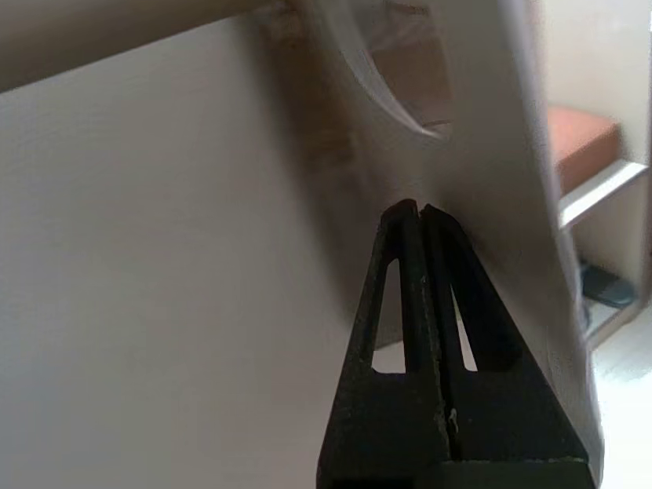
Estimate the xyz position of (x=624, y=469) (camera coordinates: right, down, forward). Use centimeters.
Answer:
(58.0, 43.9, 94.6)

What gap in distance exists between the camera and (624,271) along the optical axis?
3.861 ft

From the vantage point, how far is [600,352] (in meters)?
1.155

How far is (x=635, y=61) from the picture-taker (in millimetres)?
889

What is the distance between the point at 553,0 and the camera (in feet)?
3.145

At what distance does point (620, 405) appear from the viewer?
1048 mm

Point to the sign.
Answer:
[497, 169]

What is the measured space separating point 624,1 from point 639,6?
28mm

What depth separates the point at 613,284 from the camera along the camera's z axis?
118.6 centimetres

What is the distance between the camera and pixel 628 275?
117.8 cm

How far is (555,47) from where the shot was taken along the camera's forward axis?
3.333 ft

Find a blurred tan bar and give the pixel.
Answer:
[106,36]

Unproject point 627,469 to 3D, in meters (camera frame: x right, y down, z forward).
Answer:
(0.584, 0.438, 0.945)
